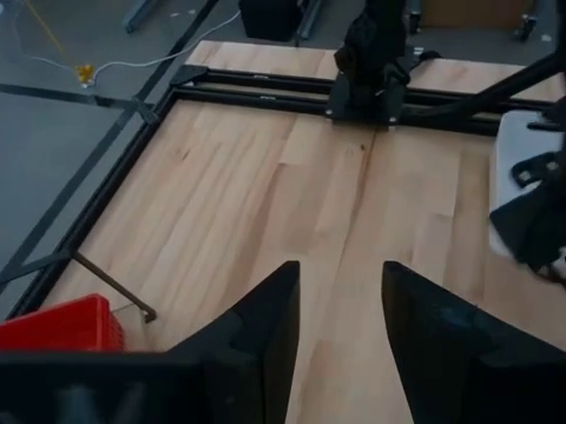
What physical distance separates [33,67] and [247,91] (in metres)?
2.365

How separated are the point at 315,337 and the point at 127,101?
80.51 inches

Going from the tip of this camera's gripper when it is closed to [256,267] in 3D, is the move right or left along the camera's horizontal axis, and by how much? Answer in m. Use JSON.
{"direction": "left", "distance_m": 0.054}

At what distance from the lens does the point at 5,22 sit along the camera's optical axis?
2829 mm

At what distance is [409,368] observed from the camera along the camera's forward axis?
0.084 metres

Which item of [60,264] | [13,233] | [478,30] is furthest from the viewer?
[478,30]

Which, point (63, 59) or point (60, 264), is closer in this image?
point (60, 264)

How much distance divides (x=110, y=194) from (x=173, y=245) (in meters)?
0.157

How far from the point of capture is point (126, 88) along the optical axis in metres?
2.218

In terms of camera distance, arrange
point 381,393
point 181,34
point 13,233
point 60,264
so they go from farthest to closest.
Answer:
point 181,34
point 13,233
point 60,264
point 381,393

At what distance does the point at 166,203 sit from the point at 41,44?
2.656 meters

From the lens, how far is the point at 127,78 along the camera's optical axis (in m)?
2.274

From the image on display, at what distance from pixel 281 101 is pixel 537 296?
1.646 feet

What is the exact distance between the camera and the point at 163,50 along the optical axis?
2.381 meters

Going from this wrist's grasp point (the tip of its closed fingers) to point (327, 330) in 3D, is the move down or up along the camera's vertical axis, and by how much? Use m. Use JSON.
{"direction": "down", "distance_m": 0.125}

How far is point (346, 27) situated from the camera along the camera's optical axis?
2.238 meters

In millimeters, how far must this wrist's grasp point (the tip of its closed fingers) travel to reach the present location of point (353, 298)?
390

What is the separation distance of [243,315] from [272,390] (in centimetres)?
1.4

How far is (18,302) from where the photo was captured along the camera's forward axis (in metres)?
0.543

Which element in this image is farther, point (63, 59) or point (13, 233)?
point (63, 59)

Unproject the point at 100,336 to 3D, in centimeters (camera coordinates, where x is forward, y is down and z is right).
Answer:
(39.3, 12.4, -18.1)

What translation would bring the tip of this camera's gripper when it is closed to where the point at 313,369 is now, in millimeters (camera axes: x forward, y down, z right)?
(333, 164, 17)

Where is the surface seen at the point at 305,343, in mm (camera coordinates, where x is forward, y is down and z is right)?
(459, 159, 28)

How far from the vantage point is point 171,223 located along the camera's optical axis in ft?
1.935

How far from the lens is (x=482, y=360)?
0.182 feet

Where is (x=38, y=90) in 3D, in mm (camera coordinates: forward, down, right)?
(2325, -710, -1417)

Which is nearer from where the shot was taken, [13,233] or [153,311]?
[153,311]
